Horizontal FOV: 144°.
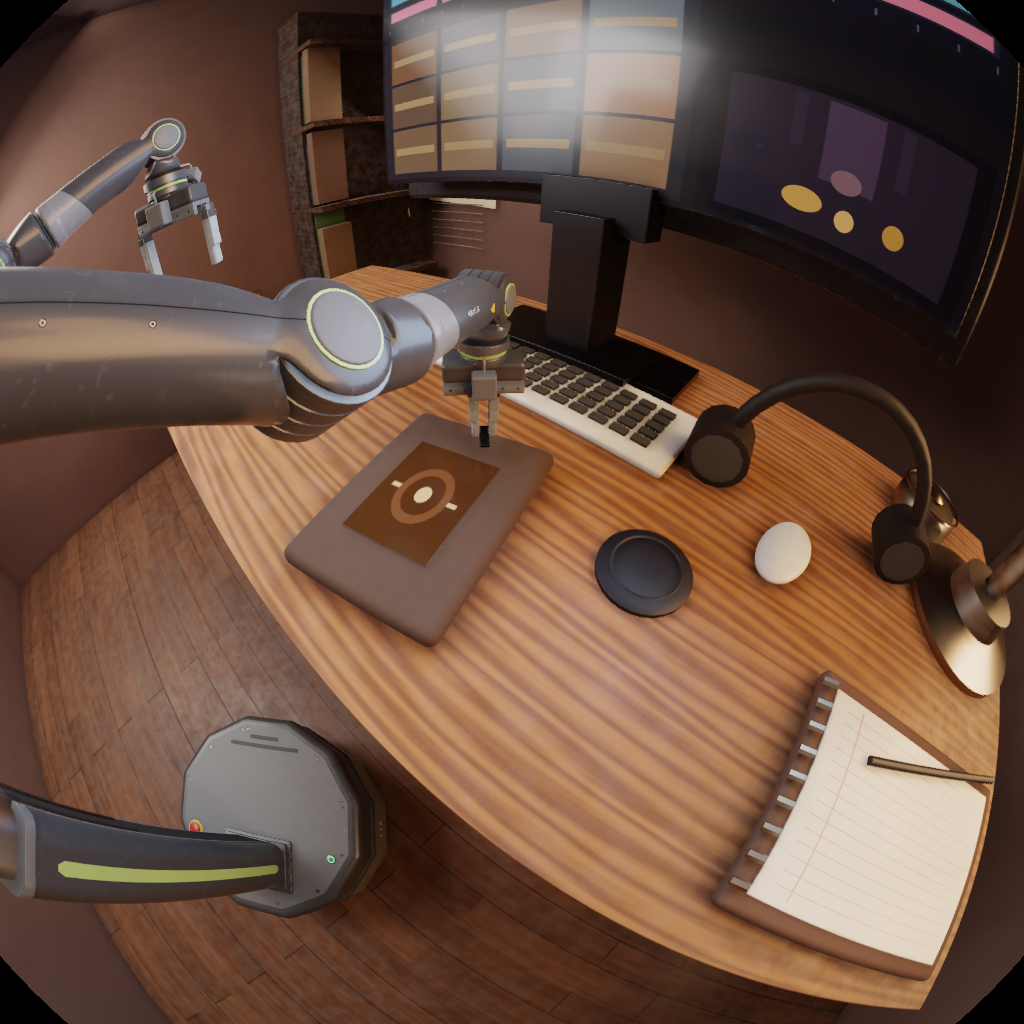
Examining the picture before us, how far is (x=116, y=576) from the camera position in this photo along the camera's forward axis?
4.135ft

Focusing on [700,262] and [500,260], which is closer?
[700,262]

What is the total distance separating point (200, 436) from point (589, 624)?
883 millimetres

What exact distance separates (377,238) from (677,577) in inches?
95.58

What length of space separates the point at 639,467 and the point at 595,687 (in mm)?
379

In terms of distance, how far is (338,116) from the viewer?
120.2 cm

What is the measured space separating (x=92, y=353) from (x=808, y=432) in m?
1.137

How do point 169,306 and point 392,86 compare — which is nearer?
point 169,306

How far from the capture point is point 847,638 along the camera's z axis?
0.447 meters

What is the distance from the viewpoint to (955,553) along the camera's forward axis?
1.717 feet

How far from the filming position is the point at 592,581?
1.706ft

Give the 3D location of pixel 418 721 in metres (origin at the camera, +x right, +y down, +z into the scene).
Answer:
(-0.101, 0.226, 0.393)

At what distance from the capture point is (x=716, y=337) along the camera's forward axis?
5.177 feet

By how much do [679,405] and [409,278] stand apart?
117.6cm

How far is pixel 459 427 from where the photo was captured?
2.201 feet

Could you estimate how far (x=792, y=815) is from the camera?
27.8 centimetres

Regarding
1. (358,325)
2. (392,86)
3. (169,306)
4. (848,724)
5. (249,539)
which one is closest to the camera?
(169,306)

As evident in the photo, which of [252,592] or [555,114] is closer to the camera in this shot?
[555,114]

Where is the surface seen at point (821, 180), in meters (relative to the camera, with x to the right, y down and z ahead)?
(0.523, -0.560, 0.380)

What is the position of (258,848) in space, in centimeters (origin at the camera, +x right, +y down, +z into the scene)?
(-50.0, 66.3, 49.7)

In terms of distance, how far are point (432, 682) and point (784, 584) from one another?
1.688 ft

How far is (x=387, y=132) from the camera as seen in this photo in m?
0.825

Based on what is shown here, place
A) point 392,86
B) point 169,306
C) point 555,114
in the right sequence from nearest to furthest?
point 169,306, point 555,114, point 392,86
